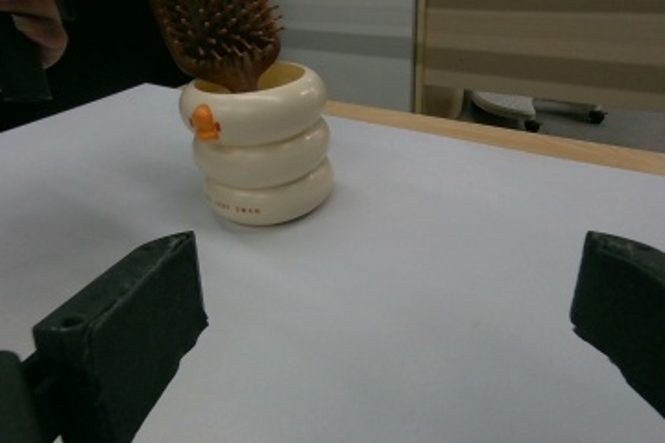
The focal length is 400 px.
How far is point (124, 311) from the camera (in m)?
0.06
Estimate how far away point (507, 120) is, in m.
1.90
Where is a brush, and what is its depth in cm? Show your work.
Location: (222, 35)
Opposite edges: (167, 46), (279, 46)
Apparent size = 279 - 167 = 112 px
Physical size ≈ 7.5 cm
Distance = focal length · physical size / apparent size = 400 · 7.5 / 112 = 26.8 cm
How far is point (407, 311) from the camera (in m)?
0.23
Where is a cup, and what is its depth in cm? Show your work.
Location: (261, 146)
Opposite edges: (197, 161), (327, 131)
Apparent size = √((327 - 197)² + (161 - 131)²) = 133 px
Physical size ≈ 9.3 cm
Distance = focal length · physical size / apparent size = 400 · 9.3 / 133 = 28.0 cm
